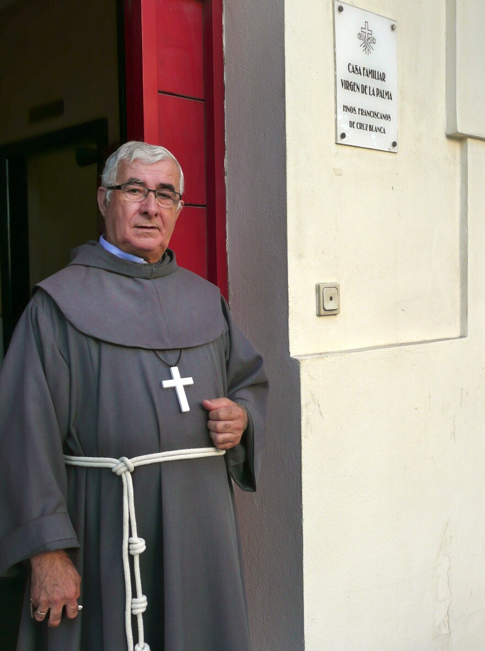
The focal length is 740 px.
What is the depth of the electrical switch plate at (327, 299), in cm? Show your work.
Edge pixels: (327, 283), (327, 315)
True span ≈ 12.2 cm
Span in pixels = 315 - 283 = 32 px
Depth = focal length * true span / span in pixels = 740 * 12.2 / 32 = 282.1 cm
